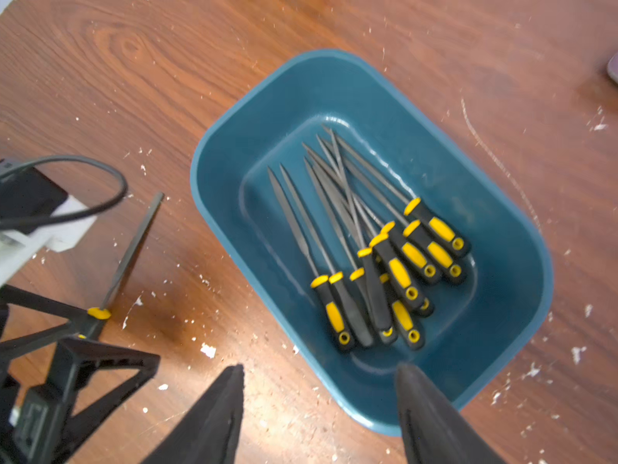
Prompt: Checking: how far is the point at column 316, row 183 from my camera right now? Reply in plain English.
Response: That's 258 millimetres.

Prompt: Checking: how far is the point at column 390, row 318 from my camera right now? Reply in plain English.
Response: That's 208 millimetres.

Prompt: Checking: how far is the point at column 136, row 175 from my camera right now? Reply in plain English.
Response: That's 280 millimetres.

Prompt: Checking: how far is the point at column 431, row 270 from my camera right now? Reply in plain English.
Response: That's 222 millimetres.

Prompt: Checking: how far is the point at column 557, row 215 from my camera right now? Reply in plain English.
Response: That's 241 millimetres.

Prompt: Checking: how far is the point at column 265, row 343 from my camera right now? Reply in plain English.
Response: That's 233 millimetres.

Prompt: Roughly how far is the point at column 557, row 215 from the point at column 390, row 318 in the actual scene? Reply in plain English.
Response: ~180 millimetres

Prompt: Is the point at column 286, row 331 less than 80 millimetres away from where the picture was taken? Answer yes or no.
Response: No

